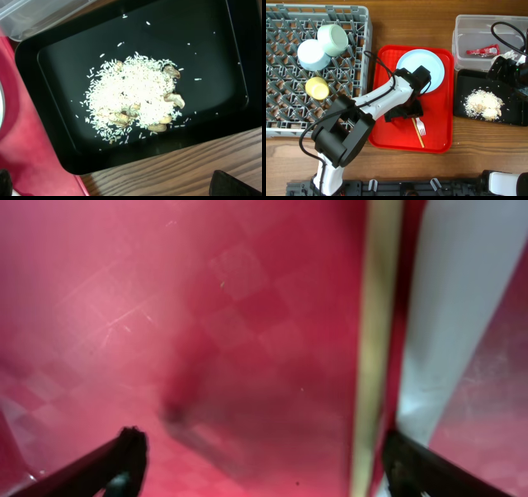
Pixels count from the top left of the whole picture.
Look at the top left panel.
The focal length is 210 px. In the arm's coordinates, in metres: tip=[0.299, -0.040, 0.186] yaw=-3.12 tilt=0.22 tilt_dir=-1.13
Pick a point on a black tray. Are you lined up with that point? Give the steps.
Black tray: pixel (227, 117)
Spot straight below the gripper: (123, 97)
Error right in the image ≈ 0.137 m
Error up in the image ≈ -0.023 m
Image right, in the arm's axes = (cos(yaw), sin(yaw)) = (cos(-3.12), sin(-3.12)) = (-1.000, -0.022)
Image up, in the arm's axes = (-sin(yaw), cos(yaw)) = (0.022, -1.000)
Move = error right × image right + error up × image up = 0.137 × (-1.000, -0.022) + (-0.023) × (0.022, -1.000) = (-0.138, 0.020) m
New position = tip + move = (0.299, -0.040) + (-0.138, 0.020) = (0.161, -0.020) m
Distance to move = √((-0.138)² + 0.020²) = 0.139 m
Lined up (within 0.02 m)? 0.139 ≥ 0.02, so no
